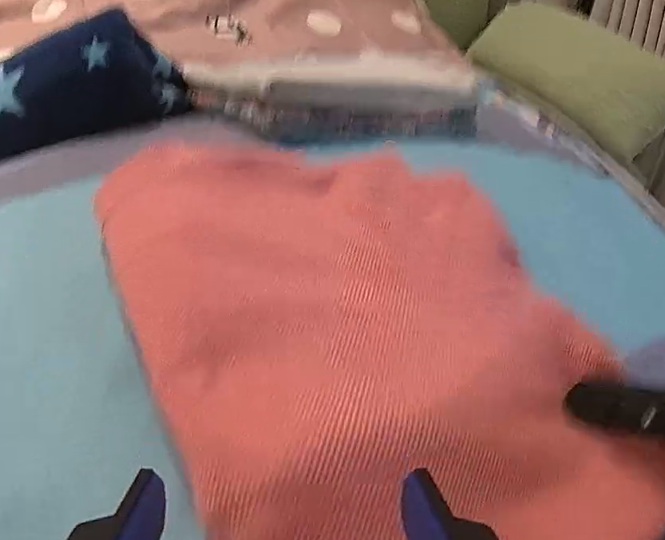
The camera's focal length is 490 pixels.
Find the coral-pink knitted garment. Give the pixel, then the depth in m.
(343, 356), 0.164m

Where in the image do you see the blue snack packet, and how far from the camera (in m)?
blue snack packet not visible

